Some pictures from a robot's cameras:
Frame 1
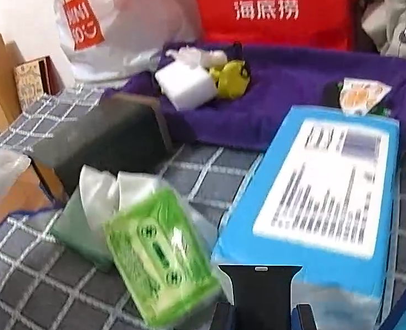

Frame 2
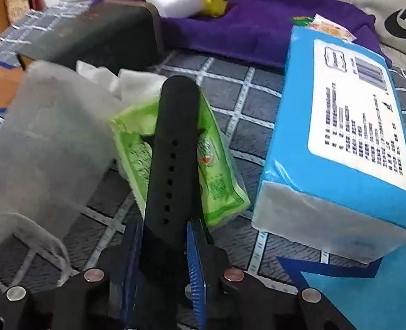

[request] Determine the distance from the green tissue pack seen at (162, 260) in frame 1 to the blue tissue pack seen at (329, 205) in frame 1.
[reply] Around 10.3 centimetres.
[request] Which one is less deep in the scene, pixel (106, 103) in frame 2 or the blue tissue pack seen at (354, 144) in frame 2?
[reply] The blue tissue pack seen at (354, 144) in frame 2.
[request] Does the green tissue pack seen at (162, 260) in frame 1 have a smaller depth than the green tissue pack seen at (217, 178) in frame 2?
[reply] No.
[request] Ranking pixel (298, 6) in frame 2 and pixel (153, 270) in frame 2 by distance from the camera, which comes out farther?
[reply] Pixel (298, 6) in frame 2.
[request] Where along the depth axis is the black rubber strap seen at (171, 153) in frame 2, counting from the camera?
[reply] Around 12.0 centimetres.
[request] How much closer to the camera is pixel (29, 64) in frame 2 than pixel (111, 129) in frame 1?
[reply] 13.1 centimetres.
